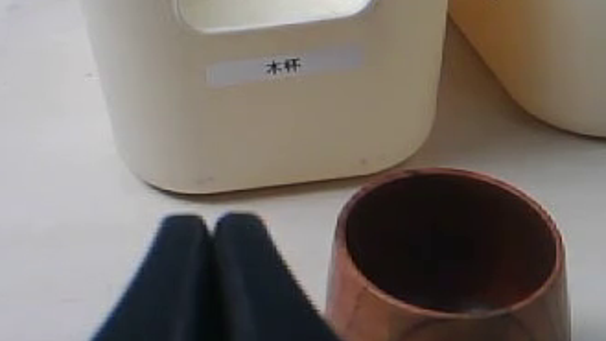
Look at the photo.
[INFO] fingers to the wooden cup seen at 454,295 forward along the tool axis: 19.0cm
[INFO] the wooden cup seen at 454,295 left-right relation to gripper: right
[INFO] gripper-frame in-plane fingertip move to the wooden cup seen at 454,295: 9.5cm to the right / 14.0cm down
